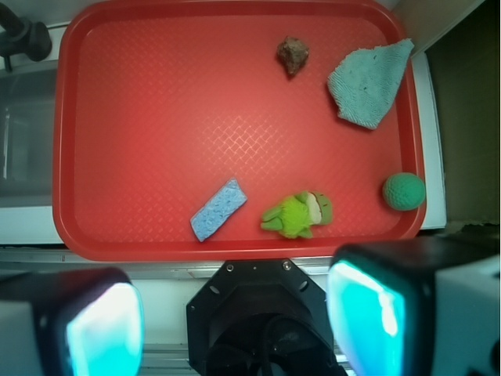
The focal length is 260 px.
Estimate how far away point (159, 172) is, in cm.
28.6
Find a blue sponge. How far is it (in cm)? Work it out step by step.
Position in the image: (218, 209)
Opposite edges: (194, 234), (240, 188)
Size in the image = sqrt((240 - 194)^2 + (234 - 188)^2) = 65 px
Real size: about 6.8 cm
Distance = focal length * real size / size in the image = 260 * 6.8 / 65 = 27.2 cm
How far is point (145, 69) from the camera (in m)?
0.293
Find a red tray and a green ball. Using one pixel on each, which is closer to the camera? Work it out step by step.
Red tray: pixel (157, 117), depth: about 29.0 cm
Green ball: pixel (405, 191), depth: about 25.1 cm
Comparison: 25.1 < 29.0
Closer: green ball
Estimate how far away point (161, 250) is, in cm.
27.1
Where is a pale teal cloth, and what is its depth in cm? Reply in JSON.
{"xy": [367, 81], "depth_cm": 29.1}
